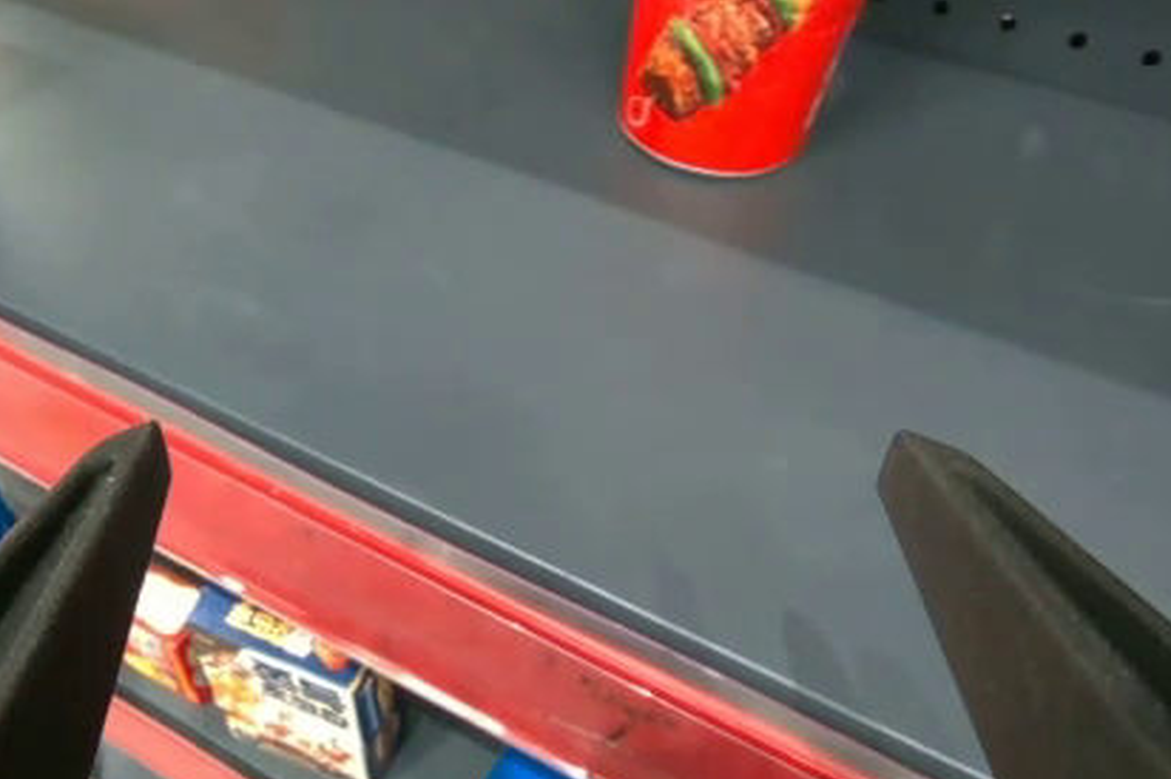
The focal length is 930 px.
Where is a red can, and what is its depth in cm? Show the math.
Pixel: (737, 35)
Opposite edges: (626, 75), (828, 75)
Size in the image = 828 - 626 = 202 px
True size: about 7.0 cm
Depth = focal length * true size / size in the image = 930 * 7.0 / 202 = 32.2 cm
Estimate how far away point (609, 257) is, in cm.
32.1
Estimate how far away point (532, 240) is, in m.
0.324
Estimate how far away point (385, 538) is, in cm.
27.2
